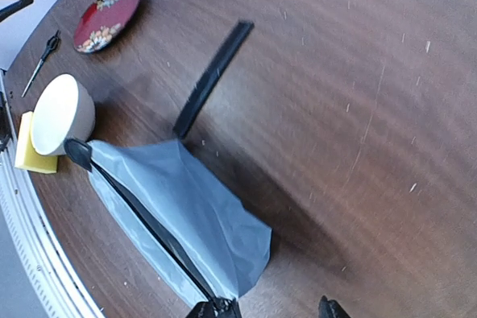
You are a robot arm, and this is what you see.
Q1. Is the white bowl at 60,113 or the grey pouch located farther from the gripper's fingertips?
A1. The white bowl.

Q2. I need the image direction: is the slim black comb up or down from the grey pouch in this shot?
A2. Up.

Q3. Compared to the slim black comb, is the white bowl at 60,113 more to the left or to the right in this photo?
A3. Left.

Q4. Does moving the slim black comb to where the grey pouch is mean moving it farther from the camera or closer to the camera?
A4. Closer.

